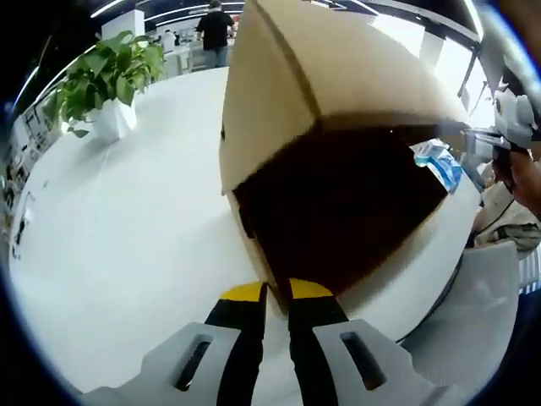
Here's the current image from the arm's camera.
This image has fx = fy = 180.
less depth (pixel (x=250, y=304) vs pixel (x=151, y=218))	Pixel (x=250, y=304)
range to pixel (x=210, y=150)	307 mm
further back: pixel (x=144, y=250) or pixel (x=143, y=200)	Pixel (x=143, y=200)
pixel (x=138, y=273) range from camera	165 mm
range to pixel (x=160, y=259)	183 mm
